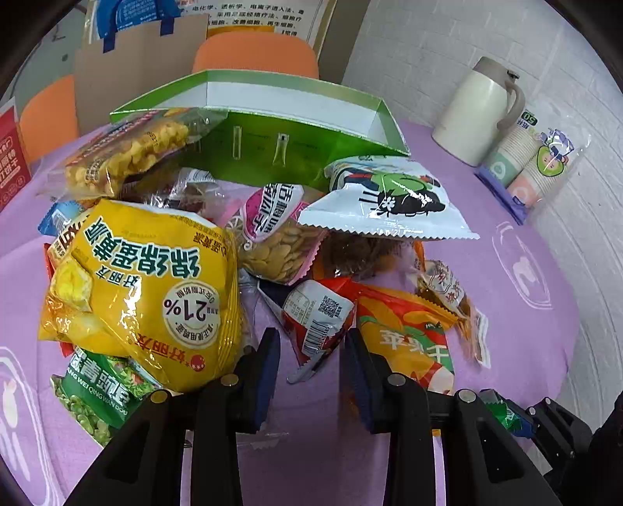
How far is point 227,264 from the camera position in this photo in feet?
0.290

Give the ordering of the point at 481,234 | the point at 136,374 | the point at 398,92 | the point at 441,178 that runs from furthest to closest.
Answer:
the point at 398,92
the point at 441,178
the point at 481,234
the point at 136,374

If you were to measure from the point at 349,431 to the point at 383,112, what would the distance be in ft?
1.099

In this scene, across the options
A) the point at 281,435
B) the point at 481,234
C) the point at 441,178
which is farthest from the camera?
the point at 441,178

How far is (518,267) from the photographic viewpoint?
0.233m

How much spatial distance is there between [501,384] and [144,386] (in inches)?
9.52

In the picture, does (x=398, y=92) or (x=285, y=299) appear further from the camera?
(x=398, y=92)

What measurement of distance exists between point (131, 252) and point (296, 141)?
0.136 metres

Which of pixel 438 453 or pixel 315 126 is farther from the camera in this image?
pixel 315 126

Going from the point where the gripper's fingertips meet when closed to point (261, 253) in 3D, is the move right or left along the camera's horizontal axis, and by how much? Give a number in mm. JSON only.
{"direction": "left", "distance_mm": 26}

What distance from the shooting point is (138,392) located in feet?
0.243

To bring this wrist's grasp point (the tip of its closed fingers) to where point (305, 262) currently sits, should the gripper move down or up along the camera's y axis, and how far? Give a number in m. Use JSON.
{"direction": "up", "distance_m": 0.040}

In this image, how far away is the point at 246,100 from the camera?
0.953 feet

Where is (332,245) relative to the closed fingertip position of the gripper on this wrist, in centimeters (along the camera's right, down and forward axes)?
(1.2, -5.1, 1.4)

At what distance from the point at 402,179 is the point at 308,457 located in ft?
0.475

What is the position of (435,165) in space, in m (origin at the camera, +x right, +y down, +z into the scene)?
(0.202, -0.179, 0.330)

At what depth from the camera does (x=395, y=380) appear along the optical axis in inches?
2.93

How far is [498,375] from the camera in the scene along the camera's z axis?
0.142 meters

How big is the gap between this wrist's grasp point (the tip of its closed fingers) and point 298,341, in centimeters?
1.4

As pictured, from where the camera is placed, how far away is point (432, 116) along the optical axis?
508 millimetres

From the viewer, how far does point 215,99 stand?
0.942 feet

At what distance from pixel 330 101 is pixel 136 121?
27.5 centimetres

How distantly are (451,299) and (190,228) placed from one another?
0.499 feet

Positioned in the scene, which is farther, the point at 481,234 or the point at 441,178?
the point at 441,178

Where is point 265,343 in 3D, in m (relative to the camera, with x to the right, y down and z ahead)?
(-0.020, 0.031, 0.100)

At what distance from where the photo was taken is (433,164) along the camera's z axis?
33.0 centimetres

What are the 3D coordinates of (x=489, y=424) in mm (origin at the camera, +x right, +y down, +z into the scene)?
(56, 48, 49)
